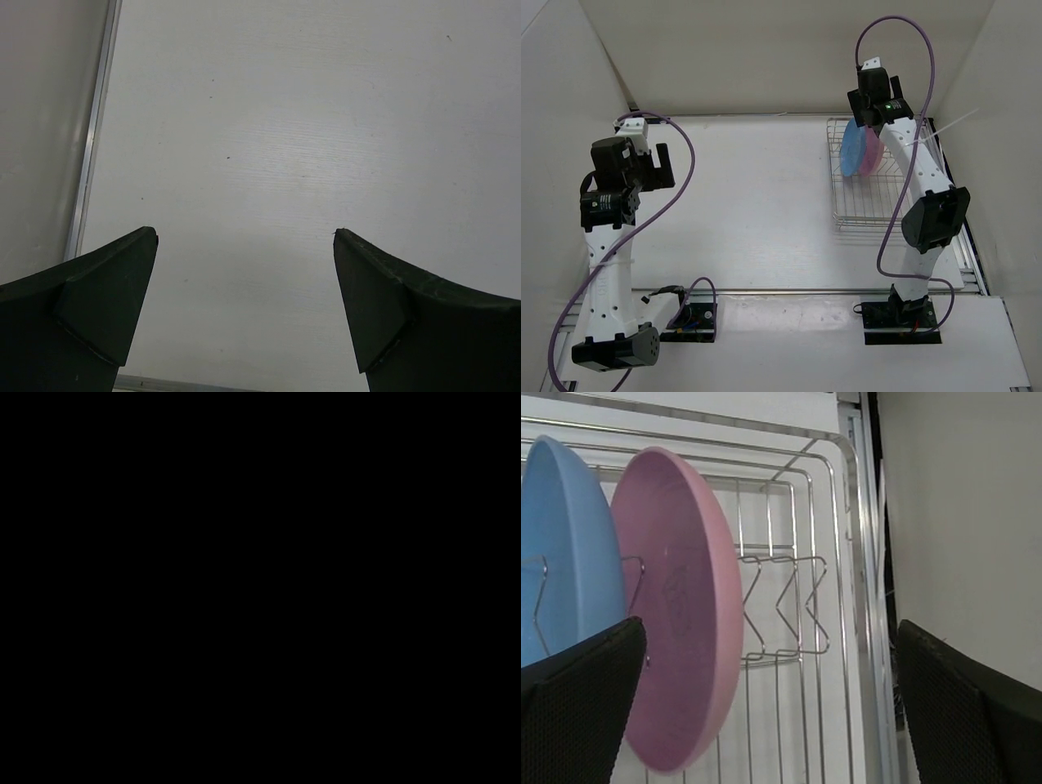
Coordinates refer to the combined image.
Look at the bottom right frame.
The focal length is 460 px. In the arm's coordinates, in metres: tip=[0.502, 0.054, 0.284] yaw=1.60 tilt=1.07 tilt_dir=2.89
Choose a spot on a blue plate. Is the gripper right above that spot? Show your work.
Blue plate: at (554, 567)
Spot straight below the gripper: (708, 630)
Error right in the image ≈ -0.064 m
Error up in the image ≈ 0.036 m
Image right, in the arm's axes = (cos(yaw), sin(yaw)) = (cos(1.60), sin(1.60)) = (-0.029, 1.000)
Image up, in the arm's axes = (-sin(yaw), cos(yaw)) = (-1.000, -0.029)
Move = error right × image right + error up × image up = -0.064 × (-0.029, 1.000) + 0.036 × (-1.000, -0.029) = (-0.034, -0.065) m
Target = tip + move = (0.502, 0.054) + (-0.034, -0.065) = (0.468, -0.011) m
Length of the move = √((-0.034)² + (-0.065)²) = 0.073 m
Lined up (within 0.02 m)? 0.073 ≥ 0.02, so no
